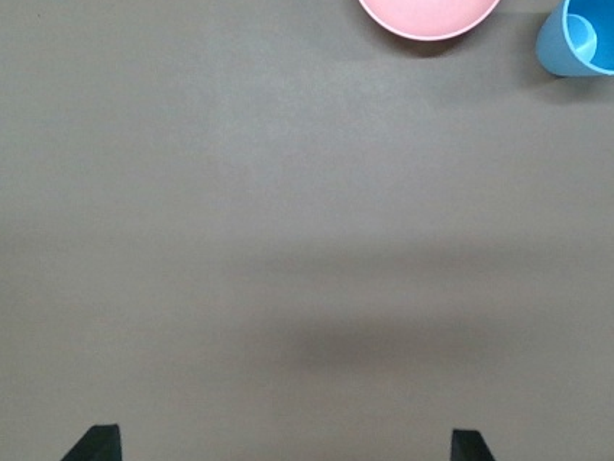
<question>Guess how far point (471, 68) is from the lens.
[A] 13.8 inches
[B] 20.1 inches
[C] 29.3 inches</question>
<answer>B</answer>
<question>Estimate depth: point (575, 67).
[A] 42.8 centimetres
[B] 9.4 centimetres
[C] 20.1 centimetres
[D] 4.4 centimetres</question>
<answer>A</answer>
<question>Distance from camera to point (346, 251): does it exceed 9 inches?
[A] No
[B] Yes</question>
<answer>B</answer>
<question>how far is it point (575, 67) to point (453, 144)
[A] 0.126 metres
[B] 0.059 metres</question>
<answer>A</answer>
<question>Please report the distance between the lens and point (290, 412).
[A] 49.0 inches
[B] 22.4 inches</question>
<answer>B</answer>
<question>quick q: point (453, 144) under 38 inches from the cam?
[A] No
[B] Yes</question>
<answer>B</answer>
